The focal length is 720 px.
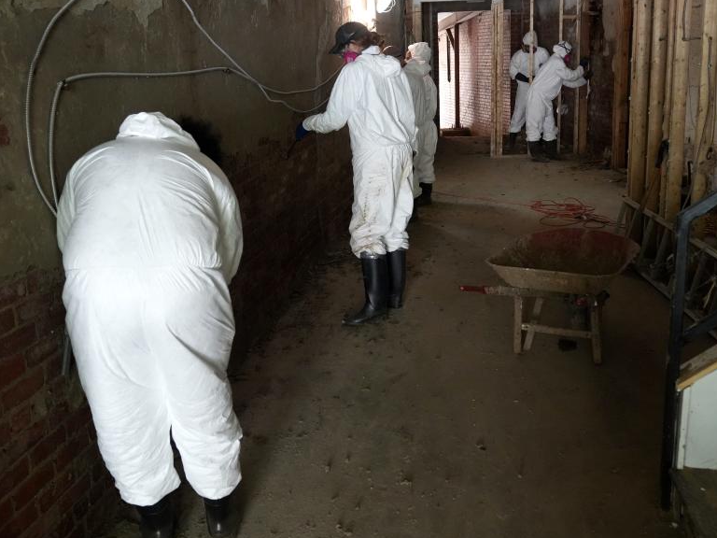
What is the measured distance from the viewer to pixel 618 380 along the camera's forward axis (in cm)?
374

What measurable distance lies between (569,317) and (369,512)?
2267 mm

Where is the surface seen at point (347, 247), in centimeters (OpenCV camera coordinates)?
(-9, -19, 639)

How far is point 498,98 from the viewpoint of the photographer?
10855 mm

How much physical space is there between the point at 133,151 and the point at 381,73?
2.35 meters

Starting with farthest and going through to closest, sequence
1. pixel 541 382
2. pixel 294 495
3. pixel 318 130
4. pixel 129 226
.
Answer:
pixel 318 130
pixel 541 382
pixel 294 495
pixel 129 226

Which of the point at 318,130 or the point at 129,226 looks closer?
the point at 129,226

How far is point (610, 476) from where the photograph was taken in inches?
115

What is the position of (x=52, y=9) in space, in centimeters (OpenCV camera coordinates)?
(-100, -85, 238)

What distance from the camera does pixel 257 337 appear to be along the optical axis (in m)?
4.42

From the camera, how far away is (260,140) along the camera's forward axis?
4404 millimetres

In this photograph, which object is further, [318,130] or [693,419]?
[318,130]

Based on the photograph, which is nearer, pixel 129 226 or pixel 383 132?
pixel 129 226

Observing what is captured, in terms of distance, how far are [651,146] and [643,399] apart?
2.51 m

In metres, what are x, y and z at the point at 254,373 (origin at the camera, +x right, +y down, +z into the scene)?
(-0.58, 0.58, 4.04)

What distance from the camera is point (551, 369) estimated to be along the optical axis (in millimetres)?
3913

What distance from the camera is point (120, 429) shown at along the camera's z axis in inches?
92.2

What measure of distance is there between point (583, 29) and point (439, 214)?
449 centimetres

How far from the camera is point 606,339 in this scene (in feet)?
14.0

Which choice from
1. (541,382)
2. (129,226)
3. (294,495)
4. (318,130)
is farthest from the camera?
(318,130)

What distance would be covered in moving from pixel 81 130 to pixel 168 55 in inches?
32.5

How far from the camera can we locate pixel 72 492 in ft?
8.51

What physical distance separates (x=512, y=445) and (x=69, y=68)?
2.36 metres
